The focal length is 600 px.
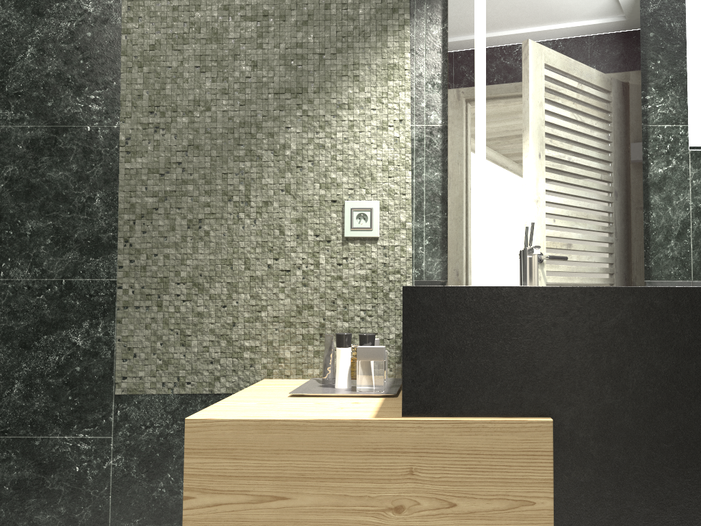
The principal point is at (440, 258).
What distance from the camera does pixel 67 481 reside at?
2.08 m

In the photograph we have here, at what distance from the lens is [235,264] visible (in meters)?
2.12

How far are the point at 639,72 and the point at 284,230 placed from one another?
4.48 ft

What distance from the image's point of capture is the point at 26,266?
2120mm

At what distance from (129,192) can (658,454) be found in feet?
6.27

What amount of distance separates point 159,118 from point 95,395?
100cm

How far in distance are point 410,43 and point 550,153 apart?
2.11ft

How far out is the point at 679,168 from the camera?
2126 mm

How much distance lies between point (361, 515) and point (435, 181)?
1141 millimetres

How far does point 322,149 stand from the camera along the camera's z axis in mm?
2133

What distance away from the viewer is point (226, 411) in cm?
154

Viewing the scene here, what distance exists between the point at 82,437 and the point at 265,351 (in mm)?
703

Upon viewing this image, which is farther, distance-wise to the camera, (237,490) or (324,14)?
(324,14)

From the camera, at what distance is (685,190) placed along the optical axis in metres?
2.12

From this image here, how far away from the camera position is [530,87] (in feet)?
6.88

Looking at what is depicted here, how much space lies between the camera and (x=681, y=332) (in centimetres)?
148

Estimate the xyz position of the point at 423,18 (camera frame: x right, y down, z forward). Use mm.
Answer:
(-60, -867, 2160)

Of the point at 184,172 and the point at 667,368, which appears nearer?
the point at 667,368

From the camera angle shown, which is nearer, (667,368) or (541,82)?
(667,368)

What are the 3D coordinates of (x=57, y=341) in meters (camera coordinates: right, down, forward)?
(-1.35, 0.29, 2.11)

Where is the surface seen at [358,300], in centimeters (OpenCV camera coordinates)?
(-29, 15, 210)
